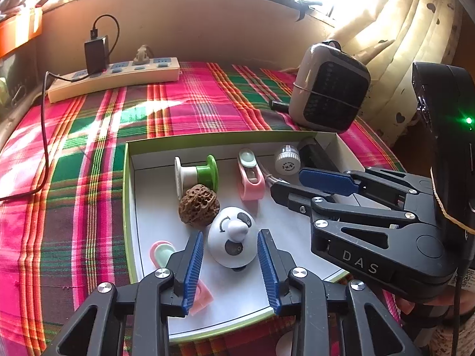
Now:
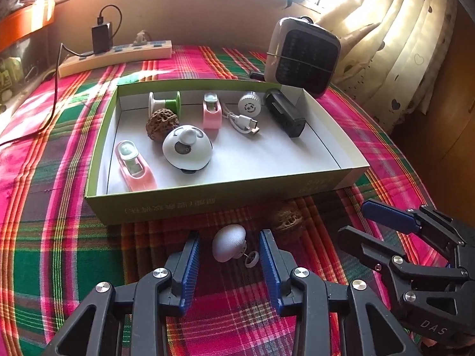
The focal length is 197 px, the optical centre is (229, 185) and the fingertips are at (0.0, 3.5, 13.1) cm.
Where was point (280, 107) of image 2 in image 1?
[318, 162]
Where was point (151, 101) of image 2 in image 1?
[179, 171]
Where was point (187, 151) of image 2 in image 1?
[239, 251]
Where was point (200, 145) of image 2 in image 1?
[250, 238]
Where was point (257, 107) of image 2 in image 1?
[296, 166]
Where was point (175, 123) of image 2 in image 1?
[216, 206]
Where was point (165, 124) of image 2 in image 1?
[205, 210]
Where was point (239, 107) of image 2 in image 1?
[277, 166]
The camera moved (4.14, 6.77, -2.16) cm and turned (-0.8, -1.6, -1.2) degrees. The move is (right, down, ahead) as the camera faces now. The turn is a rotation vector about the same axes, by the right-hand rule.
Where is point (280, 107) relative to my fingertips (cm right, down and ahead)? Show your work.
Match in image 1: (318, 162)
Lens distortion: too large to triangulate
Estimated depth ≈ 21.2 cm
Right of the camera ≈ 5.9 cm
Down from the camera ≈ -9.1 cm
From the fingertips = (right, down, depth) − fingertips = (5.9, -9.1, 21.2) − (0.0, 3.5, 13.1) = (5.9, -12.6, 8.1) cm
If I closed now, would that point be between the fingertips? no
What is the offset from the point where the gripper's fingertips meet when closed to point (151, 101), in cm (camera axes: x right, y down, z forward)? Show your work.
Match in image 1: (179, 171)
Lens distortion: too large to triangulate
Estimated depth ≈ 16.0 cm
Right of the camera ≈ -7.2 cm
Down from the camera ≈ -7.7 cm
From the fingertips = (right, down, depth) − fingertips = (-7.2, -7.7, 16.0) − (0.0, 3.5, 13.1) = (-7.2, -11.2, 2.9) cm
If I closed now, would that point be between the fingertips? no
